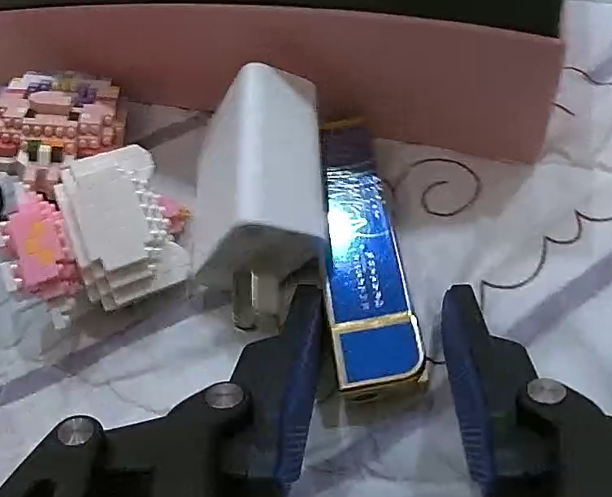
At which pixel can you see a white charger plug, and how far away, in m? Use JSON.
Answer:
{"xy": [263, 179], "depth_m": 0.111}

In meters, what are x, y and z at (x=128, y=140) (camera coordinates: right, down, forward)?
(-0.067, -0.038, 0.175)

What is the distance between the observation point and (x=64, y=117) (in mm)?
146

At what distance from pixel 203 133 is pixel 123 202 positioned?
2.10 inches

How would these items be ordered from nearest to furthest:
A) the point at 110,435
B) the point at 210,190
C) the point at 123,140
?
the point at 110,435 < the point at 210,190 < the point at 123,140

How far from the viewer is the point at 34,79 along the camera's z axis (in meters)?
0.158

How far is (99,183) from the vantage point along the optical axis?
126 mm

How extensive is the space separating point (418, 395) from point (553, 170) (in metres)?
0.077

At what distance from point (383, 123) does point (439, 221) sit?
0.114ft

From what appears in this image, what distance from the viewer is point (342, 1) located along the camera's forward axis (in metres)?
0.114

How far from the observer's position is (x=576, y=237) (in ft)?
0.400

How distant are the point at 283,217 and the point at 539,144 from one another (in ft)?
0.254

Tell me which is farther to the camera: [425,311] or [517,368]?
[425,311]

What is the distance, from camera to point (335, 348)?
10.7cm

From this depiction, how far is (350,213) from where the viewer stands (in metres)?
0.124

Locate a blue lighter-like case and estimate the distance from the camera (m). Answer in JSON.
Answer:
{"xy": [371, 268], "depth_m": 0.115}

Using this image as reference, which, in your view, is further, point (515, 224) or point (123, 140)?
point (123, 140)

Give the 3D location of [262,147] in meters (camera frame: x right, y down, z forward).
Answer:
(-0.010, -0.023, 0.115)

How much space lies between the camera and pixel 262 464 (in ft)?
0.242
